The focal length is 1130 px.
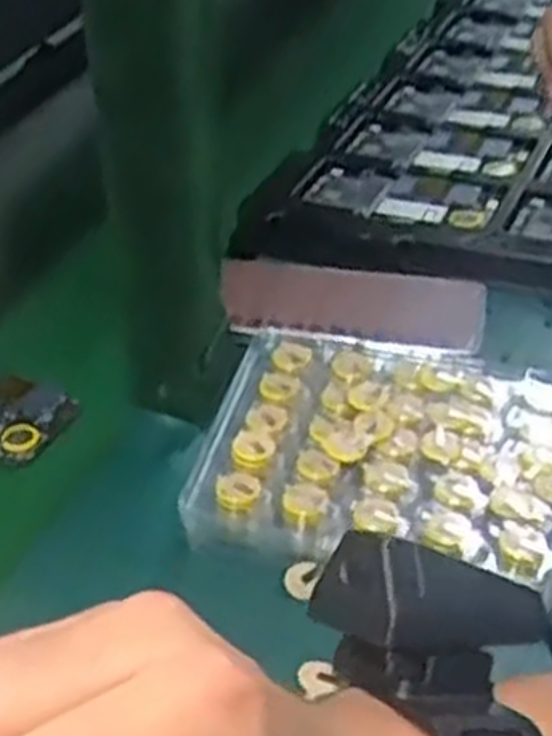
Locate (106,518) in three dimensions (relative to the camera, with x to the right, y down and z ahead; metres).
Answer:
(-0.087, 0.078, 0.569)

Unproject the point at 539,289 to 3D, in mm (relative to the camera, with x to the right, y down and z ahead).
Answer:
(153, -44, 689)

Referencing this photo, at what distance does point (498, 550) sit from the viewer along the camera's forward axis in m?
0.49

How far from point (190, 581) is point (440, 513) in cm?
14.3

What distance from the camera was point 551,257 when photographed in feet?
2.33

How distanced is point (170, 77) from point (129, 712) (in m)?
0.35

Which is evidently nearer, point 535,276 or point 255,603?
point 255,603

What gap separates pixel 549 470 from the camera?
1.703 ft

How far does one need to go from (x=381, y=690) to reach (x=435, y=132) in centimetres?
60.6

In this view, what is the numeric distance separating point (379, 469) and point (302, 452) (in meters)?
0.04

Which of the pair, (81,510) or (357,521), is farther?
(81,510)

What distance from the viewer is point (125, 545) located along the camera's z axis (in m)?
0.57

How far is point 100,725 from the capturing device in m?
0.22

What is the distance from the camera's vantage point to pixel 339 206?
0.77 metres

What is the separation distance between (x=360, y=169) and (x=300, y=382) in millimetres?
284

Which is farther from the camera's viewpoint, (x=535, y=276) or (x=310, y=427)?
(x=535, y=276)

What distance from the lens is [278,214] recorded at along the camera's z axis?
0.74 meters

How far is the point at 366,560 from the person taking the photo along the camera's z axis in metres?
0.32

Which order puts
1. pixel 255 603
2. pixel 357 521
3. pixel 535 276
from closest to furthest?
pixel 357 521 < pixel 255 603 < pixel 535 276

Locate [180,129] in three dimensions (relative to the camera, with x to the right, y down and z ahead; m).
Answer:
(-0.044, -0.107, 0.524)

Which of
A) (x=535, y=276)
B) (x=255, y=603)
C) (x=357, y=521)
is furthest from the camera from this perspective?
(x=535, y=276)

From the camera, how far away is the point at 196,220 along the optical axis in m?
0.55

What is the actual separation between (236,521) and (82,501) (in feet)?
0.34
